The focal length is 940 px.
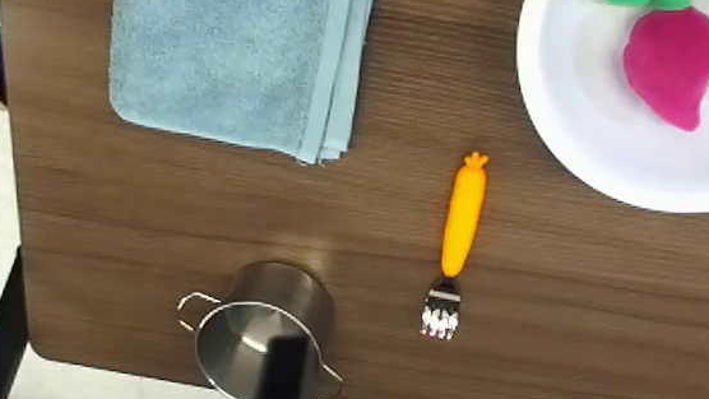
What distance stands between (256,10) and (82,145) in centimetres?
18.4

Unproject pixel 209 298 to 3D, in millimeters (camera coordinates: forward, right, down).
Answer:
(741, -113, 79)

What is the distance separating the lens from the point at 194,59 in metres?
0.632

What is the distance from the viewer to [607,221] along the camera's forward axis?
0.655 metres

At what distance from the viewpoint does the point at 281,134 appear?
2.117ft

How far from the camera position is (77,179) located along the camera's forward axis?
717 millimetres

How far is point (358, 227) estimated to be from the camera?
0.692 metres

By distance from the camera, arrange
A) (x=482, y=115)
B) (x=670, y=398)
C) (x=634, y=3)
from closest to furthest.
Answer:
1. (x=634, y=3)
2. (x=482, y=115)
3. (x=670, y=398)

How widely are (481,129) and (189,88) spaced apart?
0.199 meters

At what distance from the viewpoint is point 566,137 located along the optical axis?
1.837ft

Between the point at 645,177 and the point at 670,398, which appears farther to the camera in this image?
the point at 670,398

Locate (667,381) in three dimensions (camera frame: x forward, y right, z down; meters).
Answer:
(0.708, 0.244, 0.142)

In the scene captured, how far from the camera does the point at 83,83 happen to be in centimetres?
68.1

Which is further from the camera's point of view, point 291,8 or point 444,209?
point 444,209

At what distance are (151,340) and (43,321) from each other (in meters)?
0.088

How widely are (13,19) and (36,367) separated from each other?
1.171m

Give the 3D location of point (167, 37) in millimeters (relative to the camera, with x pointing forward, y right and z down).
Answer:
(628, -121, -105)

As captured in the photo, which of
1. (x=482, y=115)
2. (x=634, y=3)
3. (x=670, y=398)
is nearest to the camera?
(x=634, y=3)

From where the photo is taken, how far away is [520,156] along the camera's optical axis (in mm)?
645

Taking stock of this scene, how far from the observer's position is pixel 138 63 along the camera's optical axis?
0.640m

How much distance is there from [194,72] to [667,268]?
0.359m

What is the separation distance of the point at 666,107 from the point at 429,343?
27.0 cm

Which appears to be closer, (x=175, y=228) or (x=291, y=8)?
(x=291, y=8)
